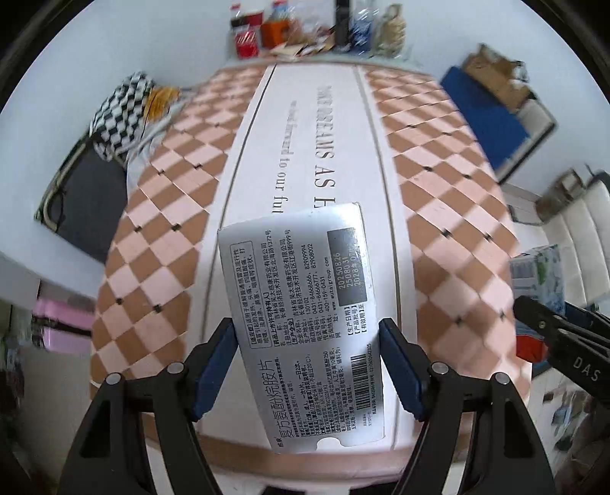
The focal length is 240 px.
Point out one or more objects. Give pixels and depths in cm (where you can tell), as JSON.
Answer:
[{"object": "table", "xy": [152, 236], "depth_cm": 34.7}, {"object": "white lettered band", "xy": [305, 144]}, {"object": "flat white medicine box", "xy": [300, 304], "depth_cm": 12.8}, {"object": "checkered cloth", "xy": [122, 102]}]

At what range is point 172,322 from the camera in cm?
29.0

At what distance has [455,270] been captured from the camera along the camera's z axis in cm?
31.7

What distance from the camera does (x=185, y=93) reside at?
803 mm

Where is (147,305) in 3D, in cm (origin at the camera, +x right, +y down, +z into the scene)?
(-25.3, 7.7, 29.8)

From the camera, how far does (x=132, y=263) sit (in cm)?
32.8

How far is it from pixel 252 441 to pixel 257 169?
1.413 ft

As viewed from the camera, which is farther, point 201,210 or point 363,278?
point 201,210

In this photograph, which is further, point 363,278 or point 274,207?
point 274,207

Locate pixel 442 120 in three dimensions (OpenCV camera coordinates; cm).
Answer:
(36.1, -37.1, 49.0)

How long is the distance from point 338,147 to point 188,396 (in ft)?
1.49

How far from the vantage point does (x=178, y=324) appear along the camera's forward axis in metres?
0.29

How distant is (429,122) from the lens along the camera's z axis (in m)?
0.48

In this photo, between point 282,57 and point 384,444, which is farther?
point 282,57

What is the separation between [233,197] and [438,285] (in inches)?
13.88

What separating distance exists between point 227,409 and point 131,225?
1.215ft

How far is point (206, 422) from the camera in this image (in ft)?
0.77

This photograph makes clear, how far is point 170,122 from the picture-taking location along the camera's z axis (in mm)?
775
